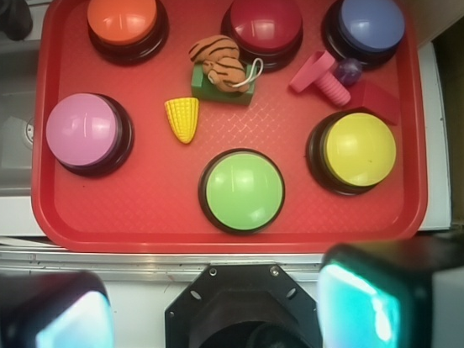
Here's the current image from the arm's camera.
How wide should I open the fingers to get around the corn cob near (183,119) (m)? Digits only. 0.028
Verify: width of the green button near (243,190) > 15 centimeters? No
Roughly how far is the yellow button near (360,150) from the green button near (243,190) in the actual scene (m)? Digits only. 0.116
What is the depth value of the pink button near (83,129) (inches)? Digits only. 9.9
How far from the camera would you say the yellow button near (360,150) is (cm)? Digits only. 25.4
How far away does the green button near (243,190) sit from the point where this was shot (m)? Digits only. 0.254
